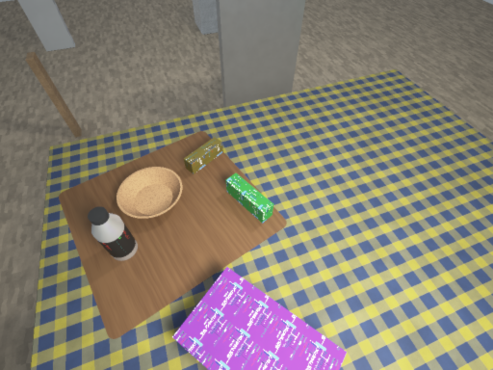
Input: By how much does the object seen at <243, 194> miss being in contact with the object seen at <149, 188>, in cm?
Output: 9.9cm
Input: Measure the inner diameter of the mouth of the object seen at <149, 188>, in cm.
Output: 13.5cm
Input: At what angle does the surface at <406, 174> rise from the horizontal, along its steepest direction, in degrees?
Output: 0 degrees
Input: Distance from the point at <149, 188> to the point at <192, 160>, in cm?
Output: 12.1cm
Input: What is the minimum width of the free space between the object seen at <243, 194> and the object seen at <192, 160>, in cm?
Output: 9.9cm
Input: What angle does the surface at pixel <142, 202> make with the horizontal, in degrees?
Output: 0 degrees
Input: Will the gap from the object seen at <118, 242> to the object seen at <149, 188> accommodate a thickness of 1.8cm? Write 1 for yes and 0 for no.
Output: 1
